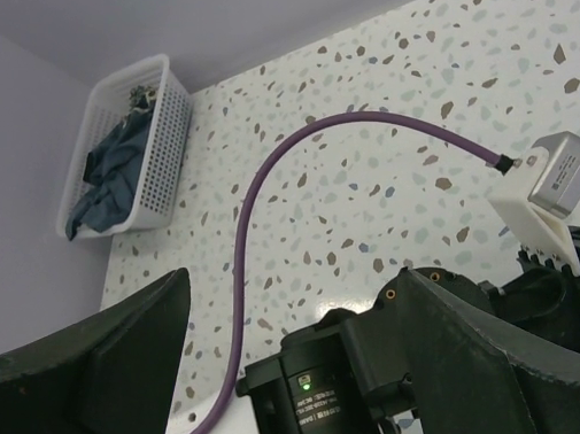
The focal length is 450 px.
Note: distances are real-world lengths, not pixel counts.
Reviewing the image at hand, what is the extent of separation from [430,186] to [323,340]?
0.348 m

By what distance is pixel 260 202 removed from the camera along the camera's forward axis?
2.397ft

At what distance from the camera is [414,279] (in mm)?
132

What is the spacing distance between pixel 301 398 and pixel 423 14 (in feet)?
1.927

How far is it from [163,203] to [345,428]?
25.51 inches

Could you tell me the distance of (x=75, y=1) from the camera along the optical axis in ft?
2.516

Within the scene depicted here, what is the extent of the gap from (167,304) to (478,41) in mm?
597

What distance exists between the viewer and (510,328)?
0.312ft

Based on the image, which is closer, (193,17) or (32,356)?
(32,356)

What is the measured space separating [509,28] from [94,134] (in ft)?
2.630

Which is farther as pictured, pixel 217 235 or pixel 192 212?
pixel 192 212

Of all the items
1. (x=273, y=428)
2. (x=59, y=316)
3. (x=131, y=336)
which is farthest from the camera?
(x=59, y=316)

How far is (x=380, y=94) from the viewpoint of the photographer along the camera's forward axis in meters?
0.652

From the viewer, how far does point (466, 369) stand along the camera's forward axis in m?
0.088

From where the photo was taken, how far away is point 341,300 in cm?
59.2

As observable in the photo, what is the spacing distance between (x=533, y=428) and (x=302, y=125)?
686 mm

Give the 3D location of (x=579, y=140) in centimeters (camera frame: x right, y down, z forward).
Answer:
(15.0, -4.0, 23.0)

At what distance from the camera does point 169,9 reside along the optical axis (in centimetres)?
76.8

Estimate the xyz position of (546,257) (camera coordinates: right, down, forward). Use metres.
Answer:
(0.151, 0.024, 0.262)

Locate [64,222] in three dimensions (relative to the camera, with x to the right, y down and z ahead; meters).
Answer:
(-0.446, 0.010, 0.896)

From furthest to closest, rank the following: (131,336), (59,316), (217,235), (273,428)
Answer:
(59,316) > (217,235) > (273,428) > (131,336)

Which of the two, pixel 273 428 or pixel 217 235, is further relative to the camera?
pixel 217 235

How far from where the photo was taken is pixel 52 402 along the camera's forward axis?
0.065 meters
